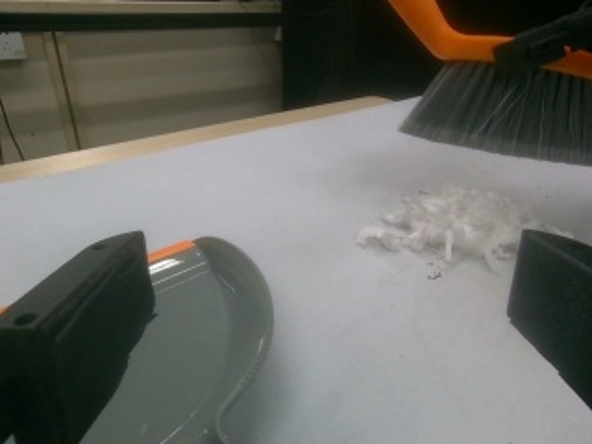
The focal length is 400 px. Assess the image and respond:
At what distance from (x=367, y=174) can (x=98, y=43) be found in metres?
1.256

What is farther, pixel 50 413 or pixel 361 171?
pixel 361 171

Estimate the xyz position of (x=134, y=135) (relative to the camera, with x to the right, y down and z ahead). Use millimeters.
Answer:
(-610, -324, 1500)

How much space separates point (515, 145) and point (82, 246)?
31.2cm

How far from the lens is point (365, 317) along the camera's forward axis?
23.8 cm

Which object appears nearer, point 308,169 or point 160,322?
point 160,322

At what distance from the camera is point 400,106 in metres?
0.655

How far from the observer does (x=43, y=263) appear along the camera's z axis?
0.260m

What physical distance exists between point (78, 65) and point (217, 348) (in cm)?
138.1

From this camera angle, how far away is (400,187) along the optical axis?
0.391 metres

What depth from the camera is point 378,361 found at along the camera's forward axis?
0.210 meters

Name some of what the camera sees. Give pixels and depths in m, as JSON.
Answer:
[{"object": "pan", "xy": [195, 333], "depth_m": 0.217}, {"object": "bristles", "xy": [505, 111], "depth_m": 0.280}, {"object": "scraps", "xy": [454, 226], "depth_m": 0.329}]

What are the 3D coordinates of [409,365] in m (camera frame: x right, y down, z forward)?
(0.059, 0.075, 0.210)

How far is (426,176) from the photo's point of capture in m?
0.418

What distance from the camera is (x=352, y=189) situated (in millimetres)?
382

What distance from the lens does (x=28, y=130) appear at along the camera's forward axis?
1.243m

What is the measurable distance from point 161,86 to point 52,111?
1.277 ft

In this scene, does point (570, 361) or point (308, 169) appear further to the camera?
point (308, 169)
